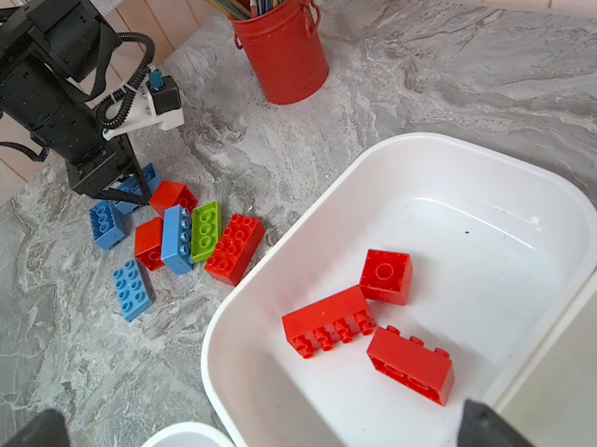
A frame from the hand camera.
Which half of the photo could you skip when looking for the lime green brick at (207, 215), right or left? right
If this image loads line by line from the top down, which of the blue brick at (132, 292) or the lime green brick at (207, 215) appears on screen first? the lime green brick
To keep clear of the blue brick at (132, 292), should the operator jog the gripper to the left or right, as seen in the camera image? right
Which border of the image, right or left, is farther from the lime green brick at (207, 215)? right
